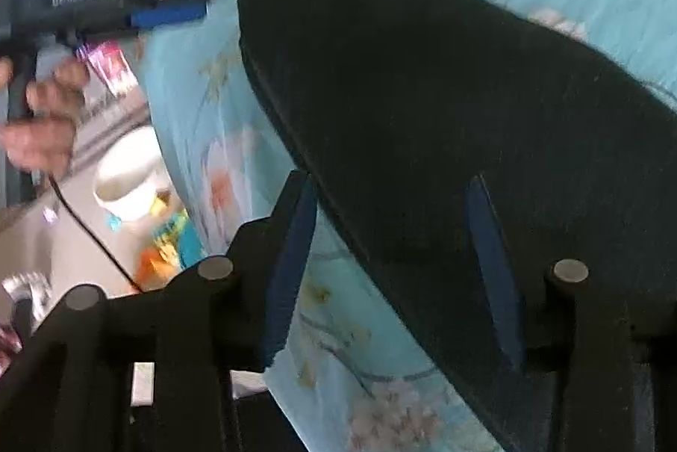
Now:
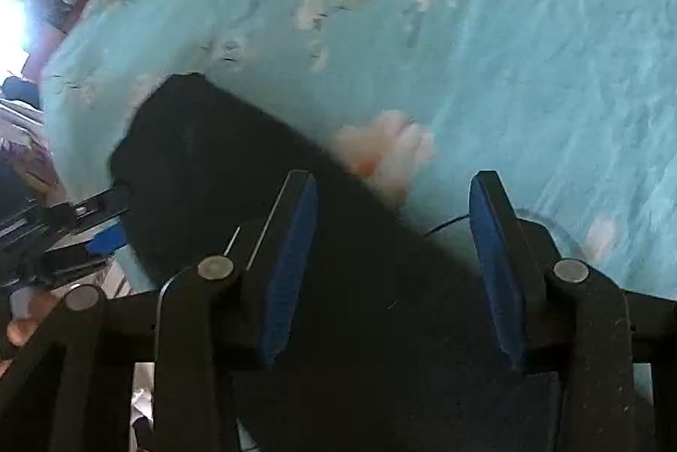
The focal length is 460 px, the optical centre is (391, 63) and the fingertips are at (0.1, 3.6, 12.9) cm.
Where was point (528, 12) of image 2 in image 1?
out of view
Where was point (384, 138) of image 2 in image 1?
[545, 23]
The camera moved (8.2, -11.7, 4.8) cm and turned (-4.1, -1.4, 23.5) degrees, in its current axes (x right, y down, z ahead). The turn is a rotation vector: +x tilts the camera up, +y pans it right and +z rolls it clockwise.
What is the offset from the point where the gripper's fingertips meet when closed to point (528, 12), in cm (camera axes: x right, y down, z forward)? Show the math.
Same point in image 1: out of view, so can't triangulate
Depth by eye ≈ 20.5 cm
Right of the camera ≈ 6.3 cm
Down from the camera ≈ -2.4 cm
From the fingertips = (right, down, depth) − fingertips = (6.3, -2.4, 20.5) − (0.1, 3.6, 12.9) = (6.2, -6.0, 7.6) cm
Would the fingertips close on that exact spot? no
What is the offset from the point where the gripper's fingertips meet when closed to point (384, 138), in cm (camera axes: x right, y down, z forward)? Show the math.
Same point in image 1: (545, 23)
Lens distortion: small
Without the rotation = (545, 23) rotated by (4.1, 1.4, -23.5) degrees = (523, -72)
Disparity in y = -72 − 138 = -210 px
Pixels from centre = -72 − 63 = -135 px
Depth = (focal length × move down − pixels from centre × move ahead) ÷ disparity = (460 × (-11.7) − (-135) × 4.8) ÷ (-210) = (-5382 − (-648)) ÷ (-210) = -4734 ÷ (-210) = 22.5 cm
Right of the camera = (x − centre x) × depth ÷ focal length = (384 − 391) × 22.5 ÷ 460 = -0.3 cm
Down from the camera = (y − centre y) × depth ÷ focal length = (138 − 63) × 22.5 ÷ 460 = 3.7 cm
From the fingertips = (right, down, depth) − fingertips = (-0.3, 3.7, 22.5) − (0.1, 3.6, 12.9) = (-0.4, 0.1, 9.6) cm
Would the fingertips close on that exact spot? no
